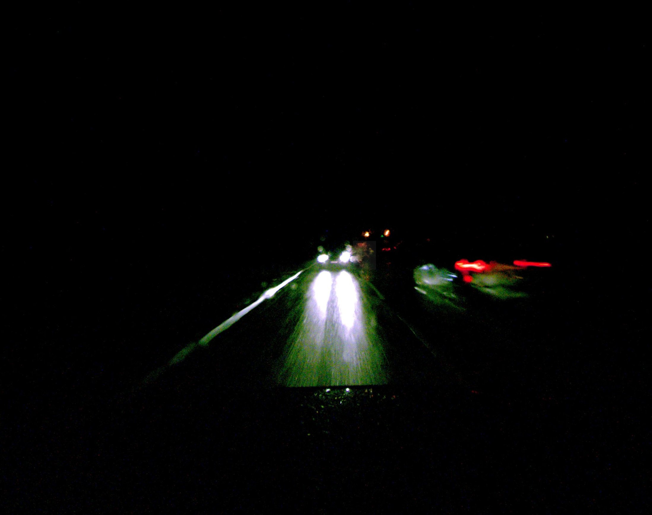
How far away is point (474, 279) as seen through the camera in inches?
202

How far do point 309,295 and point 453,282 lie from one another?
5049mm

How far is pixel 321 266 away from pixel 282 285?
11936 millimetres

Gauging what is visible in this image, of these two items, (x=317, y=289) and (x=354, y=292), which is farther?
(x=317, y=289)

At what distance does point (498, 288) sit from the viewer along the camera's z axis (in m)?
4.58

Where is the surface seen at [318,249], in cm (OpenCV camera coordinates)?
(-122, -130, 4699)

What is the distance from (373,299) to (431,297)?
5.81 ft

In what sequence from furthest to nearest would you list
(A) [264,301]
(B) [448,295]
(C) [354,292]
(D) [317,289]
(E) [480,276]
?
(D) [317,289], (C) [354,292], (A) [264,301], (B) [448,295], (E) [480,276]

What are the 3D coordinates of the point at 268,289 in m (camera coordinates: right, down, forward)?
(-2.08, 1.18, 9.93)

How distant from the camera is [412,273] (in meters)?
16.2

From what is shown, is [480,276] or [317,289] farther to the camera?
[317,289]

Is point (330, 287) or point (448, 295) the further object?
point (330, 287)

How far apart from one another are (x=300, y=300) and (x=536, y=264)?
6.34 m

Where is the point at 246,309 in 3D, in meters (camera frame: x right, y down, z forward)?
(-2.04, 1.35, 7.13)

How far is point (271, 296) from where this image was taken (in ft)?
31.3

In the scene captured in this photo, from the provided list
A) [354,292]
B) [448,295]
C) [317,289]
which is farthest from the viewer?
[317,289]

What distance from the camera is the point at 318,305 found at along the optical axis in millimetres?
7910

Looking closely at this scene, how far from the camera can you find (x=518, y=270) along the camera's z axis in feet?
14.6

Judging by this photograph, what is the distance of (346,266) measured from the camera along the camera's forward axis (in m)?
21.9

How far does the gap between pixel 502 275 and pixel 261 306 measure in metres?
6.17

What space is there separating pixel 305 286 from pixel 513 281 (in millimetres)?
8332

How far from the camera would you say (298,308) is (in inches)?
305

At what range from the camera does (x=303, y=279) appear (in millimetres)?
14521
